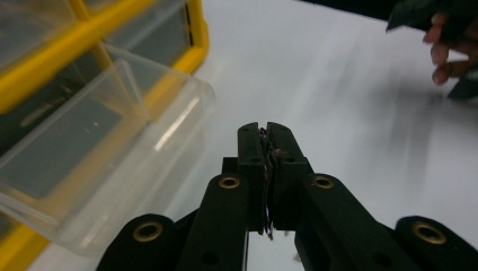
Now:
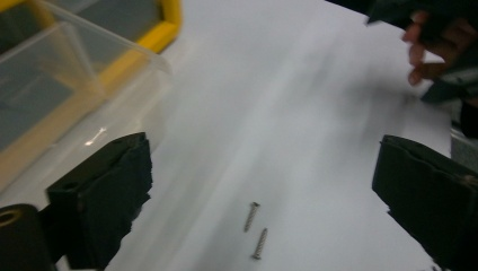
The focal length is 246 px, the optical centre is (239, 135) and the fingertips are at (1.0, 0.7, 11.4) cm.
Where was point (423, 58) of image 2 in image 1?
[447, 57]
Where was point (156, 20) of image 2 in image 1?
[187, 47]
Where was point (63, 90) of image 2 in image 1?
[113, 116]
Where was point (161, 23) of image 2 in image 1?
[191, 48]
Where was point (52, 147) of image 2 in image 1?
[107, 167]
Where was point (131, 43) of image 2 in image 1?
[172, 71]
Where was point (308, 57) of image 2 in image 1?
[329, 65]
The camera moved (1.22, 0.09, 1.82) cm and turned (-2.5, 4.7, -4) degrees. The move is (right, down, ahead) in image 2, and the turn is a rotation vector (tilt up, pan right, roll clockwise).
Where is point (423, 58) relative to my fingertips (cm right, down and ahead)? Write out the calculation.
Same point in image 1: (447, 57)
Lens distortion: small
Without the rotation = (447, 57) rotated by (2.5, -4.7, 4) degrees = (422, 64)
Shift in y = 64 - 58 = 6 px, too small to triangulate
Depth ~ 24.4 cm
Right of the camera ~ 18.5 cm
Down from the camera ~ -7.8 cm
From the fingertips = (right, down, depth) - fingertips = (18.5, -7.8, 24.4) - (1.0, 0.7, 11.4) = (17.5, -8.5, 13.0) cm
Between the fingers? no
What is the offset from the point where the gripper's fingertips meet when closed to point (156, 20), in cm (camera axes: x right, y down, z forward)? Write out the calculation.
Same point in image 1: (187, 47)
Lens distortion: small, but there's too little parallax to triangulate reliably
Depth ~ 27.1 cm
Right of the camera = (x - centre x) * depth / focal length = (156 - 239) * 27.1 / 246 = -9.1 cm
Down from the camera = (y - centre y) * depth / focal length = (20 - 135) * 27.1 / 246 = -12.7 cm
From the fingertips = (right, down, depth) - fingertips = (-9.1, -12.7, 27.1) - (1.0, 0.7, 11.4) = (-10.1, -13.4, 15.7) cm
Between the fingers? no
